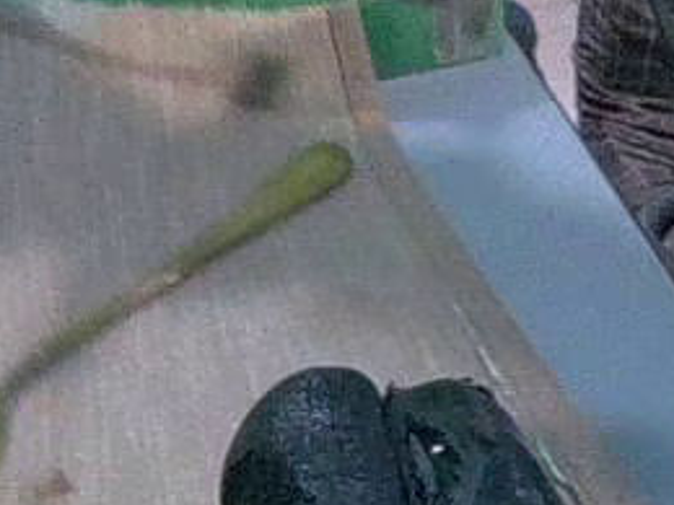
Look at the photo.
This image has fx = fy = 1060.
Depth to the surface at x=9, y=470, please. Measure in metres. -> 0.234
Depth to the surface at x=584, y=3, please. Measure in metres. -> 0.854
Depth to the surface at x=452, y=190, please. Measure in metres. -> 0.297
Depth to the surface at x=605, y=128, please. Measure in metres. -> 0.851
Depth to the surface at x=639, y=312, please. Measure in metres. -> 0.246
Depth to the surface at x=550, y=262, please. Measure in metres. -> 0.266
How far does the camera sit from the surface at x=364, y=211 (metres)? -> 0.295
